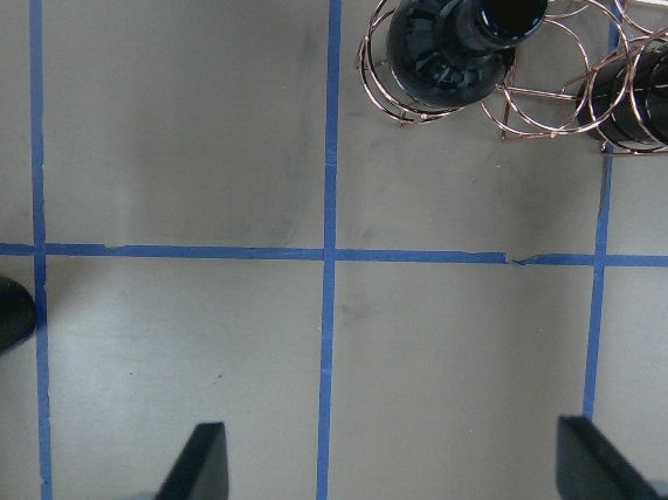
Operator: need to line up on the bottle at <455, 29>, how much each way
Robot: right: 3.7 centimetres, up: 14.2 centimetres
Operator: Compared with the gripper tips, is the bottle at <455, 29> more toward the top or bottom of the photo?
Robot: top
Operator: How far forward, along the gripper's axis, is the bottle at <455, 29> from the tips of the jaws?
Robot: approximately 9.8 centimetres
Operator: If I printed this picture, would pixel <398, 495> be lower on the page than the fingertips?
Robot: yes
